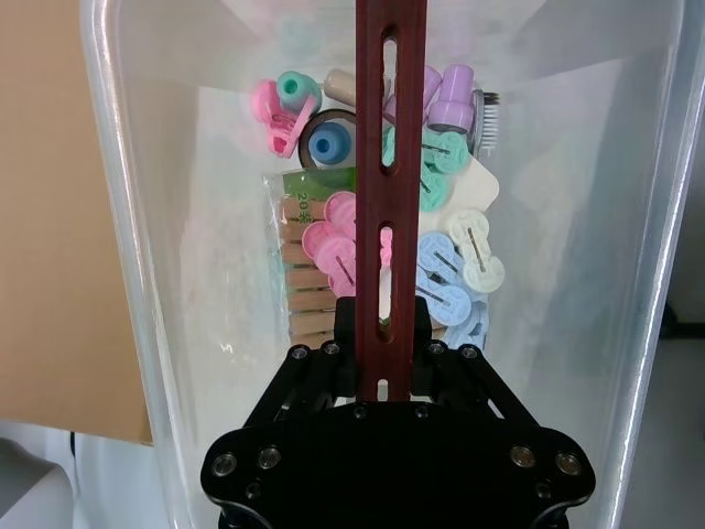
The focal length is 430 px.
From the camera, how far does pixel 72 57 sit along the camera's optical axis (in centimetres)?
35.2

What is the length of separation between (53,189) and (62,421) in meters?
0.232

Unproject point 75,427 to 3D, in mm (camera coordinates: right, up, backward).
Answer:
(-277, -163, -431)

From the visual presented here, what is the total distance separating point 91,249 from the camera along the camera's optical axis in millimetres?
391

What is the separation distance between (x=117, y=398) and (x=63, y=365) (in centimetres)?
6.0

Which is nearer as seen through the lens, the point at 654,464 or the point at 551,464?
the point at 551,464

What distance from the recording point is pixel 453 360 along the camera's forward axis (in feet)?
0.493

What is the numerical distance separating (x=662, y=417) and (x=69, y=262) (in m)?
1.217

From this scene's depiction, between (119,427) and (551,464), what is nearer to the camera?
(551,464)

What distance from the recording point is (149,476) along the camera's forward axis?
2.257ft

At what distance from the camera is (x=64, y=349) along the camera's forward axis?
413 millimetres

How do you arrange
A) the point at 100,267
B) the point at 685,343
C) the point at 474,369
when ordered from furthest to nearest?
1. the point at 685,343
2. the point at 100,267
3. the point at 474,369

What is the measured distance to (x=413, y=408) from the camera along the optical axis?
0.404 feet

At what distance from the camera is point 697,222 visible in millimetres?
887

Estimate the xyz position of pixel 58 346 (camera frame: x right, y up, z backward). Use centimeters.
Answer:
(-28.1, -7.9, -41.3)

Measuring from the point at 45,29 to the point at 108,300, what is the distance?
23.1 cm

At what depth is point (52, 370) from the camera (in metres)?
0.419
